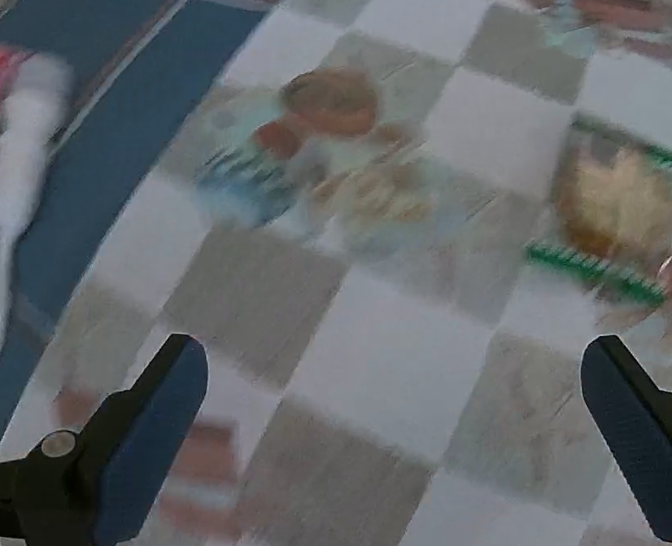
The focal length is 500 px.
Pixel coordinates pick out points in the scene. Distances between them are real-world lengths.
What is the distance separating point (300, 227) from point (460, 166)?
78mm

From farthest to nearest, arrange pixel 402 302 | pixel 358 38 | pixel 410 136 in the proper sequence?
pixel 358 38
pixel 410 136
pixel 402 302

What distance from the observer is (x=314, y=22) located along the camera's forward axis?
261 mm

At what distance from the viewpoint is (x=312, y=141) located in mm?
233

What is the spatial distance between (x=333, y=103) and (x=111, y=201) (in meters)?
0.12

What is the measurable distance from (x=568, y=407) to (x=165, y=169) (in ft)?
0.70

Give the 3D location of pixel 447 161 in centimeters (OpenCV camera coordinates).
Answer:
(5.1, -5.1, 22.1)

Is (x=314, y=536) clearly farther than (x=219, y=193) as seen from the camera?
No

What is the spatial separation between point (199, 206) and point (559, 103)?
18.6 centimetres

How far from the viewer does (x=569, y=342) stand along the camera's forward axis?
0.19 m

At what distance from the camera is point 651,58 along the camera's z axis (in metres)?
0.23

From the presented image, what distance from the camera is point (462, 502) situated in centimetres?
17.3

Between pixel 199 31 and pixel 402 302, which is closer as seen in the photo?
pixel 402 302

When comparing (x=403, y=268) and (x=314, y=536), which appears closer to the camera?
(x=314, y=536)

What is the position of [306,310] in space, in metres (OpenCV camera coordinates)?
(-0.012, 0.016, 0.206)

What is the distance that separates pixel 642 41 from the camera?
23.3cm

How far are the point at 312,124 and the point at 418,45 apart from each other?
7.5 centimetres

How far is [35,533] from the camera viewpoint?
5.6cm

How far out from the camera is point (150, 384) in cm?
9.2

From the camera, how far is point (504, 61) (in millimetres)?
237

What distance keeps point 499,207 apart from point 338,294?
3.16 inches

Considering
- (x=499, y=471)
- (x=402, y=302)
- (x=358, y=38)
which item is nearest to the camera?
(x=499, y=471)

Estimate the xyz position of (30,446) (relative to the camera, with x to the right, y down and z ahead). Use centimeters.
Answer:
(-14.8, 8.8, 19.8)
